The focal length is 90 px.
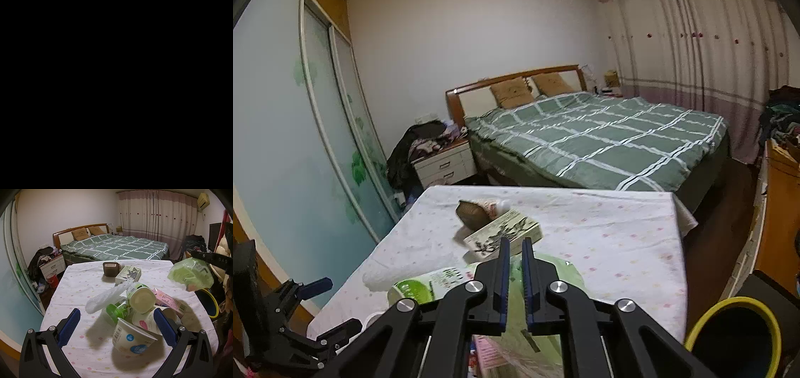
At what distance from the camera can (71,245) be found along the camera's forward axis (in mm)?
1781

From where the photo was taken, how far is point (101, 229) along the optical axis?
2570 millimetres

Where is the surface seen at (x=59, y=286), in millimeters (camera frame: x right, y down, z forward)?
(-266, 9, 363)

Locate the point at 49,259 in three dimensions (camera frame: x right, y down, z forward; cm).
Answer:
(-137.9, -51.8, 143.4)

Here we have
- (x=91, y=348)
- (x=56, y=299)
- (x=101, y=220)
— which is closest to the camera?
(x=91, y=348)

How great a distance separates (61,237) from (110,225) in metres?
1.895

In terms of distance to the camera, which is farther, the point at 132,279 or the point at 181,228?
the point at 181,228

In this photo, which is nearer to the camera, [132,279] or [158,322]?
[158,322]

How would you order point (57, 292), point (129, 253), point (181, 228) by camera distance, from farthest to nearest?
point (181, 228) > point (129, 253) > point (57, 292)

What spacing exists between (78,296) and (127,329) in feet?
0.771

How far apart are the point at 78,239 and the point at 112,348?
2.389 metres

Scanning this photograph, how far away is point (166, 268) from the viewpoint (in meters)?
0.444

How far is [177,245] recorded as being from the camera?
2.205 m

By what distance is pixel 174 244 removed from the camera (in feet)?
7.365

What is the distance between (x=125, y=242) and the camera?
1.798 m

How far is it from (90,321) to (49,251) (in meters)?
1.955

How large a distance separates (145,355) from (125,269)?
13.26 inches

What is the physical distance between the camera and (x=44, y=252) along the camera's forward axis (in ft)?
4.304

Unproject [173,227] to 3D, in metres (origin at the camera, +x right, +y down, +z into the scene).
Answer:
(1.874, -1.857, 1.968)

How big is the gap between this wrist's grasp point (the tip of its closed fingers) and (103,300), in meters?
0.049

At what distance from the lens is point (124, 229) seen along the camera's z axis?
3020 mm

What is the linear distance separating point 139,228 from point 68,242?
241.4cm

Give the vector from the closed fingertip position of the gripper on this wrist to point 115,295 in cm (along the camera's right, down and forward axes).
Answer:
(0.1, -1.1, 7.5)

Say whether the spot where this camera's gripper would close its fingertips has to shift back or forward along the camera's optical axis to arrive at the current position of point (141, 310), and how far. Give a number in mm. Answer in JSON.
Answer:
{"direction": "forward", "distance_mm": 38}

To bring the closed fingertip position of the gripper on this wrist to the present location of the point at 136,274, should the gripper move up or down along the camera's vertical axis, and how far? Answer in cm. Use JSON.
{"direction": "up", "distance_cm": 7.6}

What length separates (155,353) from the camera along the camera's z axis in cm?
14.8

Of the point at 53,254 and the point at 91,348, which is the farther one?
the point at 53,254
